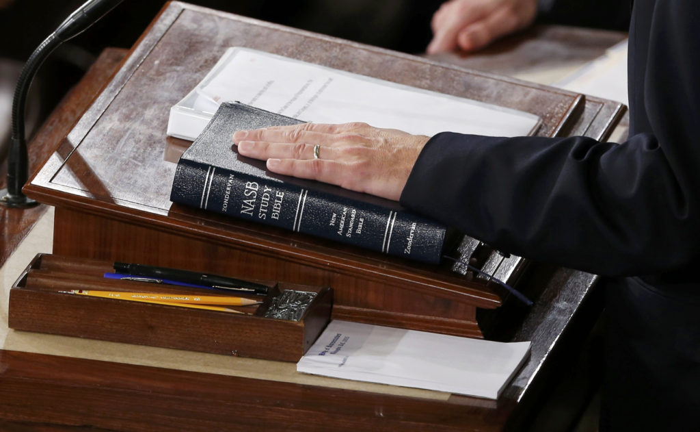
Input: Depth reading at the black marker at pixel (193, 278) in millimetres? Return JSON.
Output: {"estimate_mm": 1135}
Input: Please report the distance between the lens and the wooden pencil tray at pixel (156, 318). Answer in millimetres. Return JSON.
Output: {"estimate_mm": 1112}
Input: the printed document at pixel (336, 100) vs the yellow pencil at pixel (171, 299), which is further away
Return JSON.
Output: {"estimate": "printed document"}
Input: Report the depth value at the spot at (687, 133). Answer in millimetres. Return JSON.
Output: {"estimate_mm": 1049}
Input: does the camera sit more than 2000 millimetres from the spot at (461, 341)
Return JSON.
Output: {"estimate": false}
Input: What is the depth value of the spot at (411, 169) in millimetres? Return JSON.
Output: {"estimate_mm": 1151}
